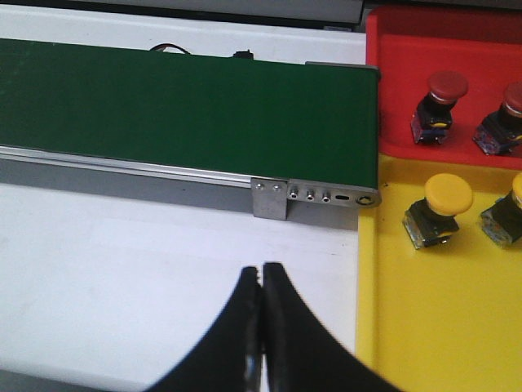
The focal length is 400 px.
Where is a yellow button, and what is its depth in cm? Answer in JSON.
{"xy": [449, 193], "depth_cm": 32.4}
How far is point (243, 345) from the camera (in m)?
0.074
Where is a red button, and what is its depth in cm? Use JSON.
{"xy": [449, 85], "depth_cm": 39.0}
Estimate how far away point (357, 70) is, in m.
0.416
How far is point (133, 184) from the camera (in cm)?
43.4
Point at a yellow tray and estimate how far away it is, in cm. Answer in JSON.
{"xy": [439, 316], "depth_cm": 34.6}
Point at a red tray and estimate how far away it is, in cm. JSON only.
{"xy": [413, 42], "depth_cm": 54.0}
